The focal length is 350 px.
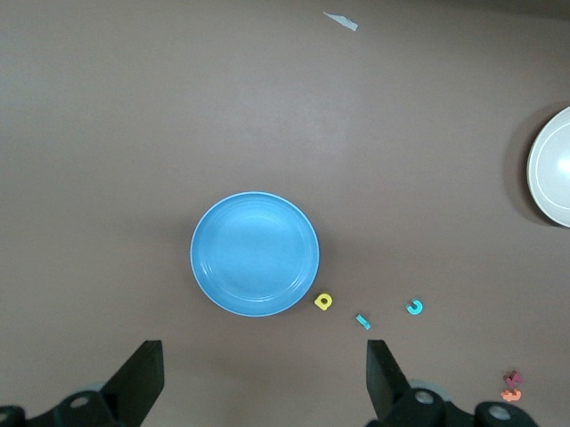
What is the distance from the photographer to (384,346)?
5.56 inches

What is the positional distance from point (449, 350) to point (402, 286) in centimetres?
14.3

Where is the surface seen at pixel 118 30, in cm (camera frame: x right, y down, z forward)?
(-24.9, -27.5, 50.3)

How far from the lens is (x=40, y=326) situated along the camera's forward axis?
1.862 feet

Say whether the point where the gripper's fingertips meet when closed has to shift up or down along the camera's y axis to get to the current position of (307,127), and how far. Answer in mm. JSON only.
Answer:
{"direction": "up", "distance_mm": 200}

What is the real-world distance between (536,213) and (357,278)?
1.009ft

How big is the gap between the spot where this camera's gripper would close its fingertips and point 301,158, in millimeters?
403

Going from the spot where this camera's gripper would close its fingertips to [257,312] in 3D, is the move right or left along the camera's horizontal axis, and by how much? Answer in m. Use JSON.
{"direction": "left", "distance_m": 0.037}

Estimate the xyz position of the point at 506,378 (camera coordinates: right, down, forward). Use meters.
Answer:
(0.378, 0.279, 0.591)

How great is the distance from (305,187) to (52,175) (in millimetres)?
394

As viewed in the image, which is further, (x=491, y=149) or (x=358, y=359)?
(x=358, y=359)

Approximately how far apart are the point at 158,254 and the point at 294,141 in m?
0.282

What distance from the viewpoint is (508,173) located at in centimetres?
54.3

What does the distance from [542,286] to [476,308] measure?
0.382 ft

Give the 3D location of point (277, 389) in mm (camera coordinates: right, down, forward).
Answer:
(-18, 295, 590)

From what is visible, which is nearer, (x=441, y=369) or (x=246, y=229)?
(x=246, y=229)

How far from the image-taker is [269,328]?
574mm

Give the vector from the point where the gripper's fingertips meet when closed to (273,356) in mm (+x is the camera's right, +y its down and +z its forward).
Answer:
(-13, 172, 417)

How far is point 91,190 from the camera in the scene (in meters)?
0.537

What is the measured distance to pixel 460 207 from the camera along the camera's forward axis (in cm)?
55.0

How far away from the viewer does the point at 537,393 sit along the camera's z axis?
1.966 ft

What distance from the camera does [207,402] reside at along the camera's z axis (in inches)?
23.33

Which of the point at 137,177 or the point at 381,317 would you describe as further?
the point at 381,317

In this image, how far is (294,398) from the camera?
23.35 inches

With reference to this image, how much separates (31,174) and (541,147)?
786mm
